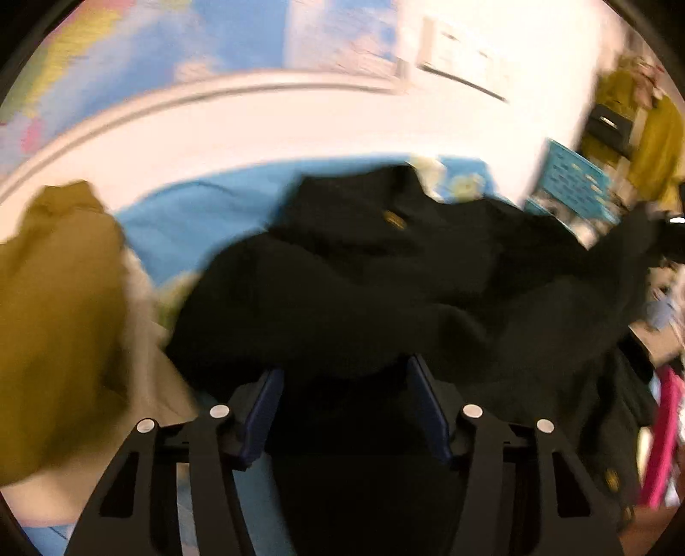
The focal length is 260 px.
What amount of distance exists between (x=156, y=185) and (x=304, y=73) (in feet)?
0.625

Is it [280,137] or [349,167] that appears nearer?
[280,137]

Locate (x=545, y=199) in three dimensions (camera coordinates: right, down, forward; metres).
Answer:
(0.642, -0.298, 0.612)

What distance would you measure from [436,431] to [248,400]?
6.4 cm

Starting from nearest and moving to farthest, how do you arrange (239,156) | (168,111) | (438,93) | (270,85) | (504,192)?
1. (168,111)
2. (270,85)
3. (239,156)
4. (438,93)
5. (504,192)

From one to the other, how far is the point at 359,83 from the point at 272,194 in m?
0.167

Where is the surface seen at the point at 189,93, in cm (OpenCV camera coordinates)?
(-14.1, -18.3, 15.7)

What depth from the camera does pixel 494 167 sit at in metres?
0.464

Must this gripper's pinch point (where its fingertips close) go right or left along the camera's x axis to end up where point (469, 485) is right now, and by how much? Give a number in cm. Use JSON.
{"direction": "right", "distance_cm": 2.9}

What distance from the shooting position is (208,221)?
24.1 cm

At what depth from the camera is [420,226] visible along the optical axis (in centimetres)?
23.1

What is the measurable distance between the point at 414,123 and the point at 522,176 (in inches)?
18.54

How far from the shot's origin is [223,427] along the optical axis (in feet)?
0.216

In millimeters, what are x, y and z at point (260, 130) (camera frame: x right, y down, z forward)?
(-87, -169, 227)

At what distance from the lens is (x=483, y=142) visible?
39.2cm

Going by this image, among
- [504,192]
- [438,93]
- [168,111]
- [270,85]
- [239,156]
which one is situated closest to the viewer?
[168,111]

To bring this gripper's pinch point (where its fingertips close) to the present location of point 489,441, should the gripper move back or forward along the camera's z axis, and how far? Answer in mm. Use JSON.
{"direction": "back", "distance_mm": 75}

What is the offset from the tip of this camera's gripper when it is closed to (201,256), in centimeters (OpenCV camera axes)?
(-15.0, -7.4, 11.8)

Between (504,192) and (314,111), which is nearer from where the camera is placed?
(314,111)

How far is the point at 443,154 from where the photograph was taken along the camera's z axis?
372 millimetres

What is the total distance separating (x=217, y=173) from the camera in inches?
9.08

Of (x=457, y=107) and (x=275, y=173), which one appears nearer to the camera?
(x=275, y=173)

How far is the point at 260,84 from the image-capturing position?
7.35 inches

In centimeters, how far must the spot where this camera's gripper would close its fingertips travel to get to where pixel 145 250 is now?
23.6

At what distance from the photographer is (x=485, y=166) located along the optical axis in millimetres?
422

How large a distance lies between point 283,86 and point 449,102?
255mm
